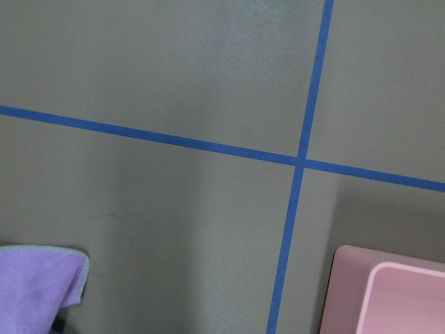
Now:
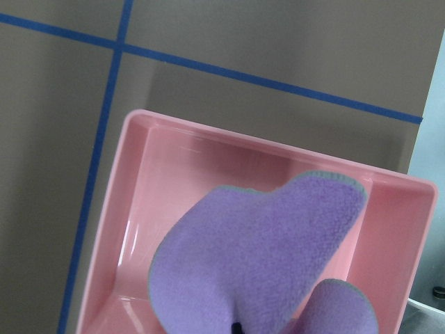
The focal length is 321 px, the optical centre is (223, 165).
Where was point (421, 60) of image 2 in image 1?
out of view
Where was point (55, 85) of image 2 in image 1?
[235, 207]
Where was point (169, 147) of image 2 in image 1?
hidden
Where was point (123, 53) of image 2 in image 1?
[305, 169]
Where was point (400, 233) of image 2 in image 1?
out of view
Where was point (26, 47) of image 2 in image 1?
[205, 170]
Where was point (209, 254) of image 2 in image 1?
out of view
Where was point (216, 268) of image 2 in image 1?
out of view
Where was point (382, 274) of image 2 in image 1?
out of view
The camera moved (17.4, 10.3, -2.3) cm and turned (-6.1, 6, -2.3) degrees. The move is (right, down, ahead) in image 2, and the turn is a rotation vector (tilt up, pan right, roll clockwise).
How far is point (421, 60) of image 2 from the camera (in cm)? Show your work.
In image 1: out of view, so can't triangulate
Depth: about 42.5 cm
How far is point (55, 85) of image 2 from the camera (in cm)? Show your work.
In image 1: (235, 207)
Lens distortion: small
Without the rotation = (235, 207) rotated by (6.1, -6, 2.3) degrees = (200, 172)
Disparity in x = 200 - 55 = 145 px
Pixels from centre = 200 - 223 = -23 px
Depth = (focal length * move right - pixels from centre * move ahead) / disparity = (321 * 17.4 - (-23) * (-2.3)) / 145 = (5585.4 - 52.9) / 145 = 5532.5 / 145 = 38.2 cm
